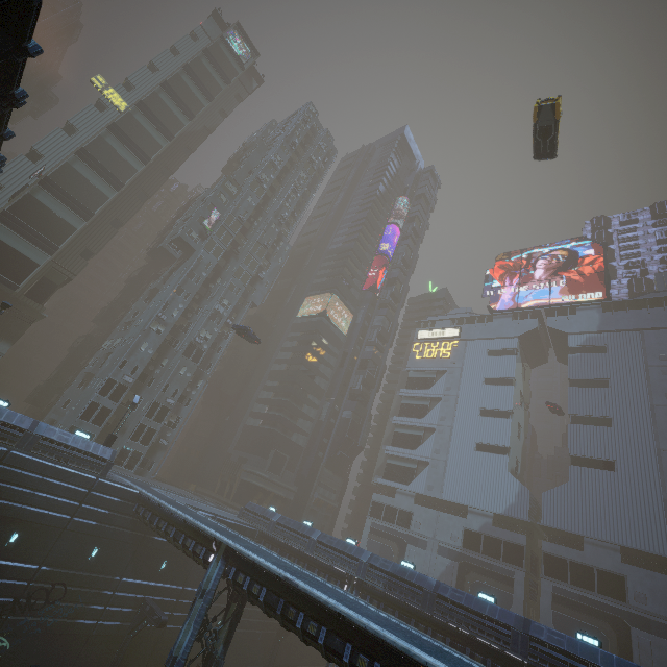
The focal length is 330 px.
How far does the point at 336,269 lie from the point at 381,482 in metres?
47.2

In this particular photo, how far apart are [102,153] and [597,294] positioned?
7792 centimetres

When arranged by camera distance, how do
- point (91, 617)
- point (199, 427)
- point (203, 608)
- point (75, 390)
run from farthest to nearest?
point (199, 427) → point (75, 390) → point (91, 617) → point (203, 608)

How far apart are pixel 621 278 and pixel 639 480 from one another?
5768 cm

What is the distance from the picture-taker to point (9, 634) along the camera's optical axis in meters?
21.9

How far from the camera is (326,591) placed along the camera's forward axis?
1642 centimetres

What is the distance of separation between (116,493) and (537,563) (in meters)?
55.5

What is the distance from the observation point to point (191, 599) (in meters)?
30.8

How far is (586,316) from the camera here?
5612cm

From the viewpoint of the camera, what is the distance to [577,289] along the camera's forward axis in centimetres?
5969

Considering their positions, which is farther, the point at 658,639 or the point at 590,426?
the point at 590,426

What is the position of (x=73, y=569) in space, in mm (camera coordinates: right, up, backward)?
(-19309, -17529, -24766)

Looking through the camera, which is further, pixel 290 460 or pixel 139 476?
pixel 290 460

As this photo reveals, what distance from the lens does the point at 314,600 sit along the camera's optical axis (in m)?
15.1

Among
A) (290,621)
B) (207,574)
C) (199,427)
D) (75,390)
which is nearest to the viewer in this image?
(290,621)

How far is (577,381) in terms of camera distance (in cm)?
5128

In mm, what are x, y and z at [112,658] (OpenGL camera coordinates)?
(-17276, -25325, -26016)

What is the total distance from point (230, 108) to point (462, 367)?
213 ft

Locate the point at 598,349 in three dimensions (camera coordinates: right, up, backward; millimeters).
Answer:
(41580, -2532, -52281)

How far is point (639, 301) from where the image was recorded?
174ft

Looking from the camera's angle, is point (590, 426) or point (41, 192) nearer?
point (41, 192)

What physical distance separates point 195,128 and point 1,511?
187 ft

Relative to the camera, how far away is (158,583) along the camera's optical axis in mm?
28953
